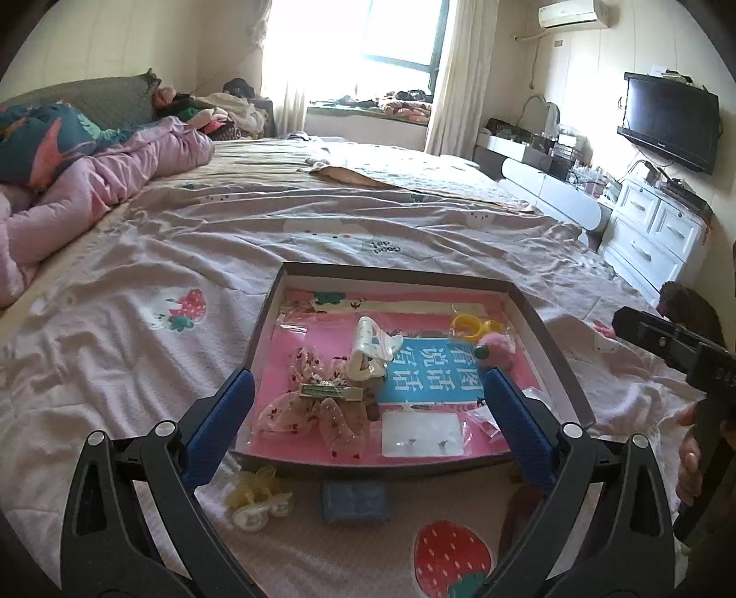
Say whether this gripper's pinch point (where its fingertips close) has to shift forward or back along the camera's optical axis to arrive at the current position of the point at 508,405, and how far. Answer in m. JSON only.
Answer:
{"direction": "back", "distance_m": 0.046}

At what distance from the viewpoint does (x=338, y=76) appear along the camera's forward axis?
92.11 inches

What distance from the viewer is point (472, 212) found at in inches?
23.80

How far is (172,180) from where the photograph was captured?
0.718 metres

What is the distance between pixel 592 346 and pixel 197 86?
3.310m

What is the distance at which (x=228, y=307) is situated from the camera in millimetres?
283

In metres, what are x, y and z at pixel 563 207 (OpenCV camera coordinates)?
(1.214, -0.529, 1.385)

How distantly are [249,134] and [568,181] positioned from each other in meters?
2.445

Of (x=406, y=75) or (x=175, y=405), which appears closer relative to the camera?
(x=175, y=405)

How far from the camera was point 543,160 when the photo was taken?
1.708m

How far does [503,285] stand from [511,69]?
122.61 inches

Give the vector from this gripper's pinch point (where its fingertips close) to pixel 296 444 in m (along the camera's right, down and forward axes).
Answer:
(-0.050, 0.074, 0.048)

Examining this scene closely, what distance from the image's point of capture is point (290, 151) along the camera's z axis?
1.164 m

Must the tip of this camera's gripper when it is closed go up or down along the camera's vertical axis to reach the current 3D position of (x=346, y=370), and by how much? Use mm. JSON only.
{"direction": "down", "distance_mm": 26}

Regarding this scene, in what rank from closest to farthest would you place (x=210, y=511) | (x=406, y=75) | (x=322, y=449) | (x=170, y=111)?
1. (x=210, y=511)
2. (x=322, y=449)
3. (x=170, y=111)
4. (x=406, y=75)

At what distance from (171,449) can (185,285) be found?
1.000 ft

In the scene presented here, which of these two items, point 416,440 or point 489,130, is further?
point 489,130

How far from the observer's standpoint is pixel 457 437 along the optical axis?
0.192 meters

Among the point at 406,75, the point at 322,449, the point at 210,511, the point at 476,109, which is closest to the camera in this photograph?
the point at 210,511

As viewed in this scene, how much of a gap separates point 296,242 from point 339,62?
2980 mm

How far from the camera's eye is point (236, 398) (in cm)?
9.0

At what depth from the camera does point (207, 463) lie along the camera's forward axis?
2.51 inches

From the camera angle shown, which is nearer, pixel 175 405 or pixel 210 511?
pixel 210 511

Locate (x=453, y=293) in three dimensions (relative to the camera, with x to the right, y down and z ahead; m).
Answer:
(0.110, 0.000, 0.350)

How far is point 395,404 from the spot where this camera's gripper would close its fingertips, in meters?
0.113

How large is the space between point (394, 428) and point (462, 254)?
1.096ft

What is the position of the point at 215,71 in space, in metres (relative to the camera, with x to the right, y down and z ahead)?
(-1.478, -2.163, 1.819)
